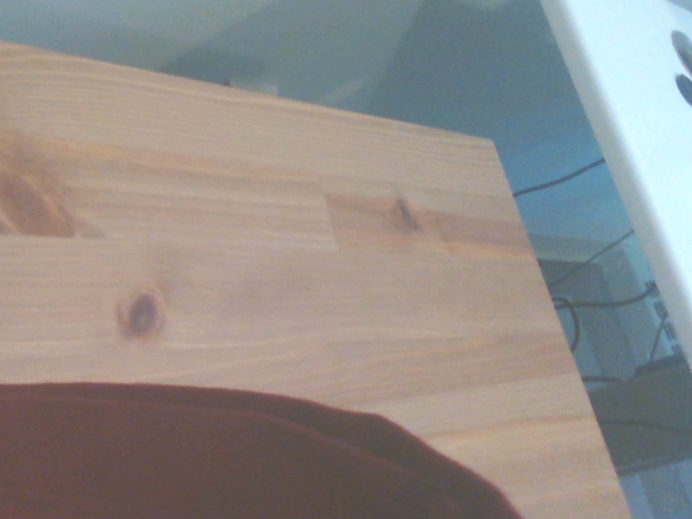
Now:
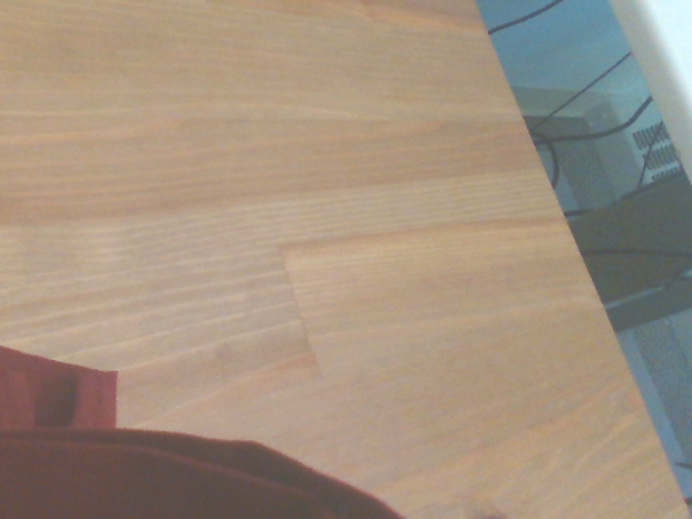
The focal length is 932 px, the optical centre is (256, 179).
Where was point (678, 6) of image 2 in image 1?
[689, 233]
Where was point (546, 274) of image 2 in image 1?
[579, 463]
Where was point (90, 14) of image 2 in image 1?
[266, 267]
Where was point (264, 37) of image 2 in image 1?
[376, 275]
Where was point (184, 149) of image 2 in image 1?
[325, 367]
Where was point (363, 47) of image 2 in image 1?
[444, 276]
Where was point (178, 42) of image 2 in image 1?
[320, 283]
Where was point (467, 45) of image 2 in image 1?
[520, 269]
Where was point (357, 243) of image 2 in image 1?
[441, 439]
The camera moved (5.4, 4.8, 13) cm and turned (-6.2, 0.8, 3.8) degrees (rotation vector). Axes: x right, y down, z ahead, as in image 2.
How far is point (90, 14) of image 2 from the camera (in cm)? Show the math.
In image 1: (266, 267)
Lens distortion: small
Corrected for the turn = (266, 267) rotated by (6.2, -0.8, -3.8) degrees = (255, 166)
Disparity in x = 255 - 90 = 165 px
Pixels from centre = 255 - 256 = -1 px
Depth = (focal length · move right - pixels from centre · move ahead) / disparity = (932 · 5.4 - (-1) · 13) / 165 = (5032.8 - (-13)) / 165 = 5045.8 / 165 = 30.6 cm
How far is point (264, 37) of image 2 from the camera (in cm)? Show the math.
In image 1: (376, 275)
Lens distortion: small
Corrected for the turn = (376, 275) rotated by (6.2, -0.8, -3.8) degrees = (365, 166)
Disparity in y = 166 - 37 = 129 px
Pixels from centre = 166 - 179 = -13 px
Depth = (focal length · move down - pixels from centre · move ahead) / disparity = (932 · 4.8 - (-13) · 13) / 129 = (4473.6 - (-169)) / 129 = 4642.6 / 129 = 36.0 cm
